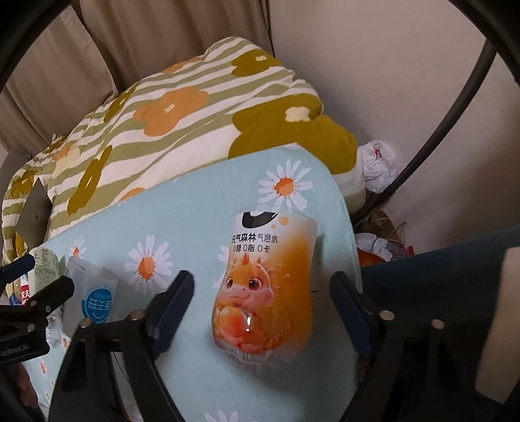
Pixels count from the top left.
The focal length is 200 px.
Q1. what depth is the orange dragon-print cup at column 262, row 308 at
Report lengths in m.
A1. Maybe 0.091 metres.

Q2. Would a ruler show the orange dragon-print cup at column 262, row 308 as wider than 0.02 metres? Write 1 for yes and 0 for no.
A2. 1

